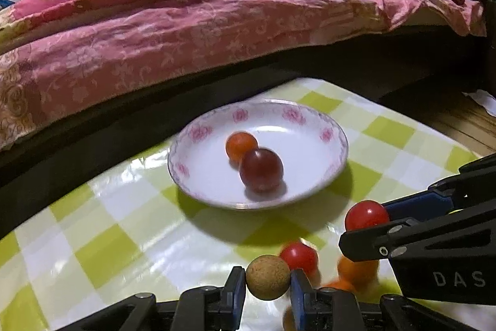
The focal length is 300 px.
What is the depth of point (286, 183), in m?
0.28
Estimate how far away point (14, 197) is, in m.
0.25
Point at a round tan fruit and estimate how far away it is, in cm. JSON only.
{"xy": [267, 276], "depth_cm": 14.2}
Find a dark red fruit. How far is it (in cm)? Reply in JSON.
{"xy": [261, 169], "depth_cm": 25.5}
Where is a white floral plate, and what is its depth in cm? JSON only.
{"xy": [305, 116], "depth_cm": 33.2}
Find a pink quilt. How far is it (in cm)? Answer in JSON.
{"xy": [186, 28], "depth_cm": 31.5}
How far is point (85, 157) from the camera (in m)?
0.30
